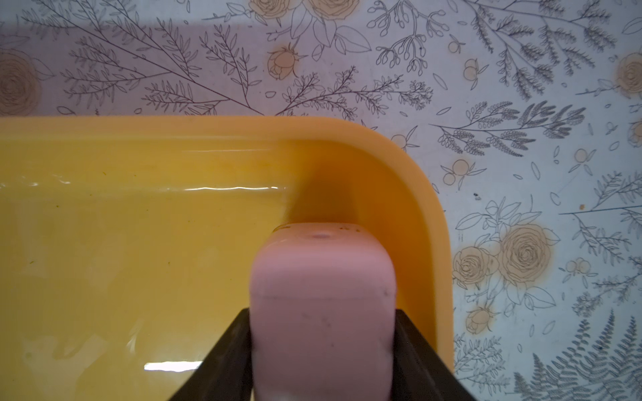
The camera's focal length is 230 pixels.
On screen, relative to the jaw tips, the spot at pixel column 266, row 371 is lower.
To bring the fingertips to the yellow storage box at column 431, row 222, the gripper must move 4.2 cm to the right, 4.2 cm up and 1.0 cm forward.
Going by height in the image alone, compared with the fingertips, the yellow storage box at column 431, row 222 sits higher.
